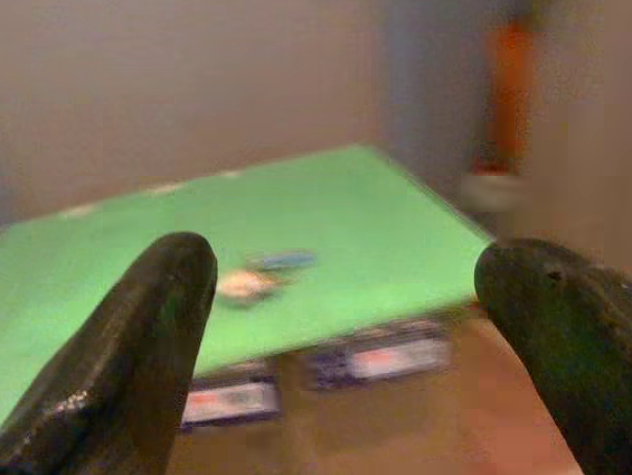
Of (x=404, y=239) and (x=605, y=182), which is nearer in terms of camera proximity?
(x=404, y=239)

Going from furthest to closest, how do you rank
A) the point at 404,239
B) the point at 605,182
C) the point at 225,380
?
the point at 605,182 → the point at 404,239 → the point at 225,380

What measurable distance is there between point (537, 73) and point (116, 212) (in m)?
0.809

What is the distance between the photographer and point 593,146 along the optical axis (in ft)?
2.554

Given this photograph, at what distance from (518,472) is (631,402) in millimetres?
908

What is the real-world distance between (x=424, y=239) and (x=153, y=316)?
1.540ft

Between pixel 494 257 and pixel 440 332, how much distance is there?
33.5 centimetres

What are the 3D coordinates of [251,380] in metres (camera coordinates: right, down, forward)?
(-0.056, 0.124, 0.397)

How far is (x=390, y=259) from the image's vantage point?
491mm

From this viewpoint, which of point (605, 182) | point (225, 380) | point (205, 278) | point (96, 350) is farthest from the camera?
point (605, 182)

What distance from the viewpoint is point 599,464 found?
0.071 metres

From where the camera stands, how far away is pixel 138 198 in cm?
80.6

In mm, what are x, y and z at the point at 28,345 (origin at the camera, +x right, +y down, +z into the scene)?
(-294, 110, 465)

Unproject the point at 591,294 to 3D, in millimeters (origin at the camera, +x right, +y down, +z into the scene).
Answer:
(43, 9, 70)

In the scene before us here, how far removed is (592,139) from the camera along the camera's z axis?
2.552 feet

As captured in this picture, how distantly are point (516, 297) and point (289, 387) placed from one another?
13.91 inches

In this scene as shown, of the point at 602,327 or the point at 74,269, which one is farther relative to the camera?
the point at 74,269

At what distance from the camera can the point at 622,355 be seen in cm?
6.4

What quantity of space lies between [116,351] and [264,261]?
45.0 centimetres

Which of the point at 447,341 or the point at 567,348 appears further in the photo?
the point at 447,341

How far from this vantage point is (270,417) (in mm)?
395

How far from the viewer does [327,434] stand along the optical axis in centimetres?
50.3

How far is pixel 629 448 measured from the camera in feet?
0.213
